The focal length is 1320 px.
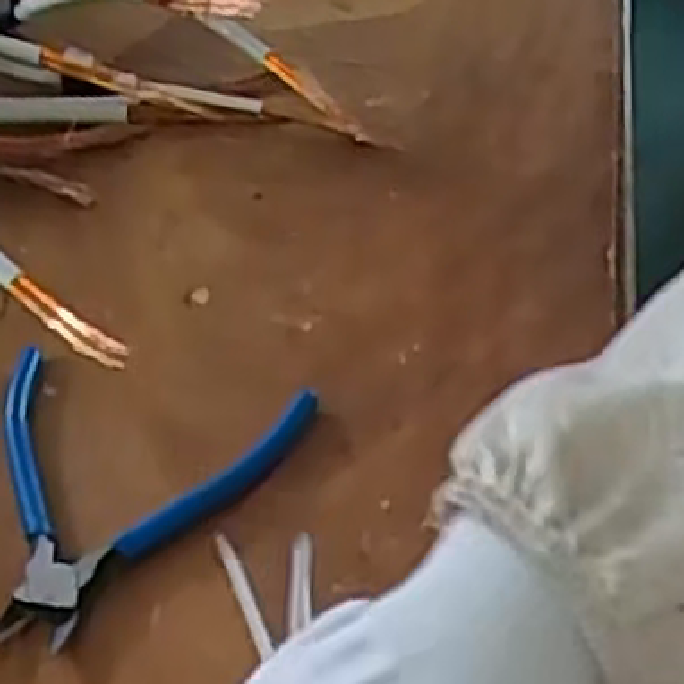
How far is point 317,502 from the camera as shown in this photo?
0.516 metres

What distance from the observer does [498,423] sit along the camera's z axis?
14.01 inches

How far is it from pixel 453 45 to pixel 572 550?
0.478 m

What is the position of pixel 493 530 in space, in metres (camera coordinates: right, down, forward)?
(0.037, 0.046, 0.324)

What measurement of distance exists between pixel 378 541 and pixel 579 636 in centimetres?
19.6

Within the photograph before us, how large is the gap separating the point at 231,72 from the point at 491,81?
144 mm

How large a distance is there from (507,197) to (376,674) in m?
0.376

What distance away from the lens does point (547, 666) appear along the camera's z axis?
0.311 m

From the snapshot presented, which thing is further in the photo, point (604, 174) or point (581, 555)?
point (604, 174)

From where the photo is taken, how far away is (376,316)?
23.25 inches

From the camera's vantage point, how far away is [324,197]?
2.127ft

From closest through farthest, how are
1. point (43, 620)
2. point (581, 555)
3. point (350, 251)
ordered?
point (581, 555), point (43, 620), point (350, 251)

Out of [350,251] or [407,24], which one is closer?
[350,251]

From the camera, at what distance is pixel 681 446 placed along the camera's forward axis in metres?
0.320

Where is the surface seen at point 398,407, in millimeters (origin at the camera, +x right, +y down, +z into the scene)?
(23, 27, 551)

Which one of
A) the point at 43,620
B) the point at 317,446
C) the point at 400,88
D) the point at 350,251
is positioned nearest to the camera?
the point at 43,620

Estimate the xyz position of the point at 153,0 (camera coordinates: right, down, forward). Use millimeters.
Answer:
(-100, -180, 691)

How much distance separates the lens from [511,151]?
0.685 meters

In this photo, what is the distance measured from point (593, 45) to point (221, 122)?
22.2 cm

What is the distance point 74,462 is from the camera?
544mm

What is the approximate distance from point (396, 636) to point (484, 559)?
2.7 cm

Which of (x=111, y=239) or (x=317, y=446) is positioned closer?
(x=317, y=446)

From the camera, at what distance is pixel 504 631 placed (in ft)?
1.023
